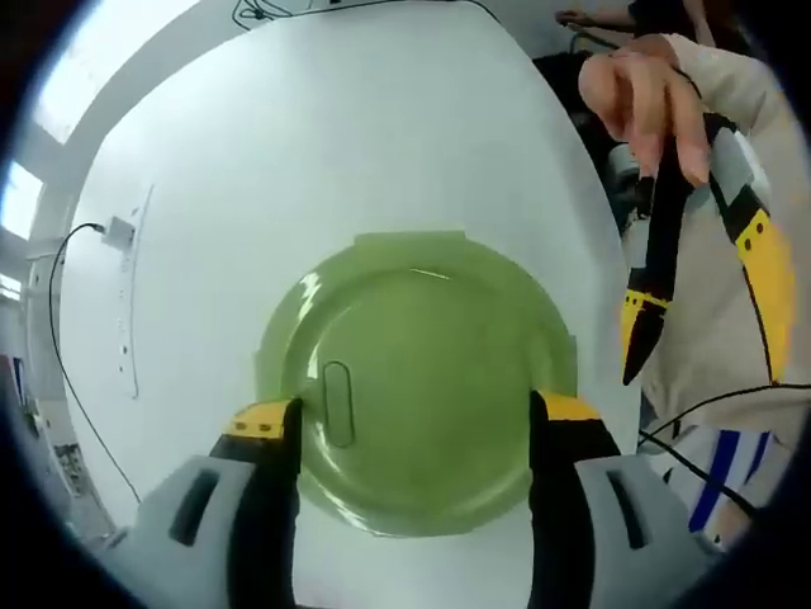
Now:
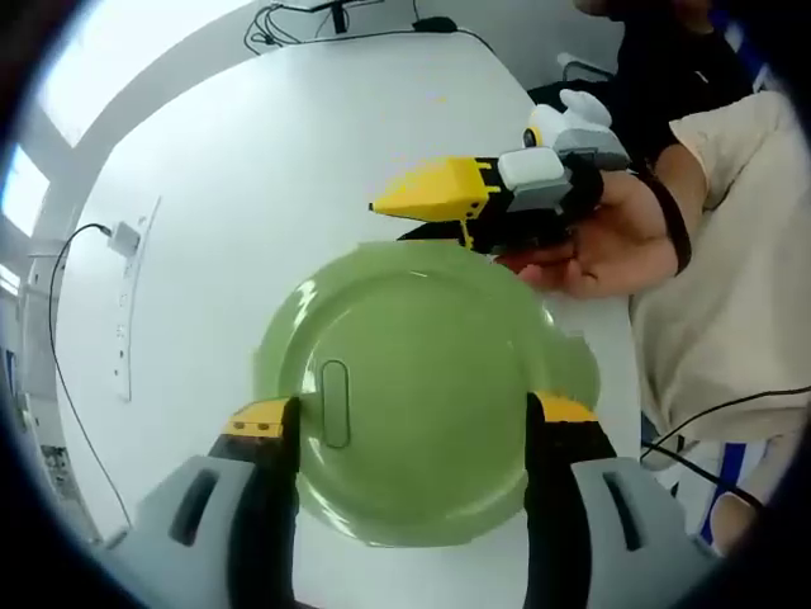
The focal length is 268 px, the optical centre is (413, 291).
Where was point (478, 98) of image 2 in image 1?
[482, 70]
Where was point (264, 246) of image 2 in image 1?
[263, 232]
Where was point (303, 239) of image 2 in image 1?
[303, 222]
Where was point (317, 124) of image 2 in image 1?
[313, 101]
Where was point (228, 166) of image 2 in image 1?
[222, 150]
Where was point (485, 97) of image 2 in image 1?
[490, 69]
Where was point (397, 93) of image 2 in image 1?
[396, 66]
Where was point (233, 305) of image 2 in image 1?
[235, 294]
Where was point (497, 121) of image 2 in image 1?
[502, 94]
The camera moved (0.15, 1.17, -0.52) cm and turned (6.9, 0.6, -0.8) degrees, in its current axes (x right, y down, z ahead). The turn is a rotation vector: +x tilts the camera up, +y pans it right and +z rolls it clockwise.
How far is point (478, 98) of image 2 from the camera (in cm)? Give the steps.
Match in image 1: (482, 70)
Lens distortion: too large to triangulate
Estimated depth ≈ 28.3 cm
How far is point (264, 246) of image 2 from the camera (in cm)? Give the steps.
Match in image 1: (263, 232)
Lens distortion: too large to triangulate
Estimated depth ≈ 21.8 cm
